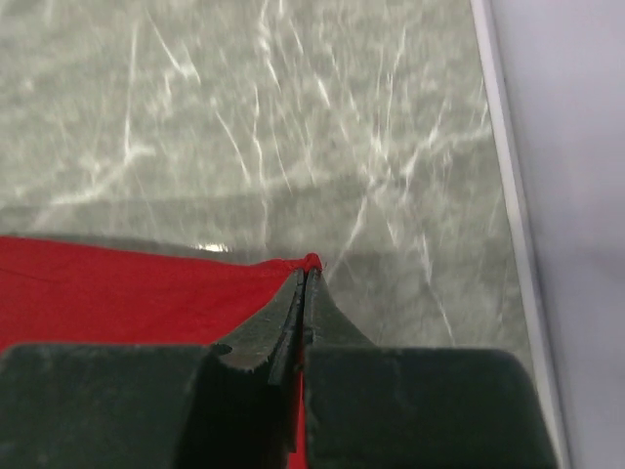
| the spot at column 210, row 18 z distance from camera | 10.9 in |
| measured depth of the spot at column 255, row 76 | 10.7 in |
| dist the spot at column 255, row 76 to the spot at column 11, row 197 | 7.8 in |
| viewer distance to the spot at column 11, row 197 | 10.9 in |
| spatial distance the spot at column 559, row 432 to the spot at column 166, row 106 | 13.7 in |
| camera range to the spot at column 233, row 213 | 10.5 in |
